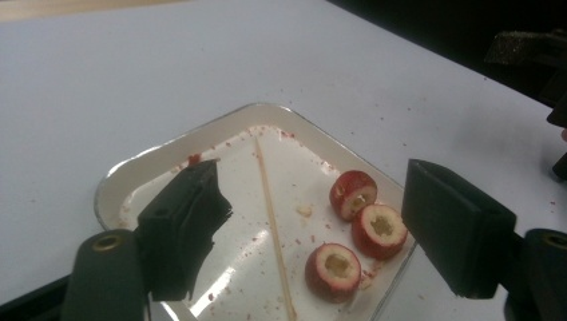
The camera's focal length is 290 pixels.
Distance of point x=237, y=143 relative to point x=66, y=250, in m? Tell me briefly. A string stretched from point x=66, y=250 to point x=237, y=143 would measure 0.117 meters.
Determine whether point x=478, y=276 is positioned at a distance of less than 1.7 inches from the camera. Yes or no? no
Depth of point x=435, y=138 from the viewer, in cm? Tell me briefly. Looking through the camera, point x=435, y=138 is about 27.8 centimeters away.
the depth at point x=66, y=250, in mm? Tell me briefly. Measured from the camera, point x=66, y=250 is 143 millimeters away.
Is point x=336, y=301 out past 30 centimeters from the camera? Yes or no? no
